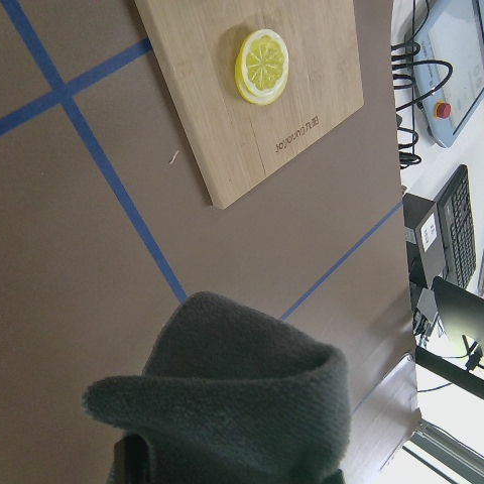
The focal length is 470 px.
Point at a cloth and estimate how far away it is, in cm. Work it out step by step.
Pixel: (238, 400)
Edge pixels: (89, 388), (346, 388)
Size in pixels = 346 - 89 = 257 px
Real size: about 7.9 cm
Depth = focal length * real size / size in pixels = 470 * 7.9 / 257 = 14.4 cm
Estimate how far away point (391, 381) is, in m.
1.039
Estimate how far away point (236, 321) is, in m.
0.167
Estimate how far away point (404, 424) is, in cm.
121.4
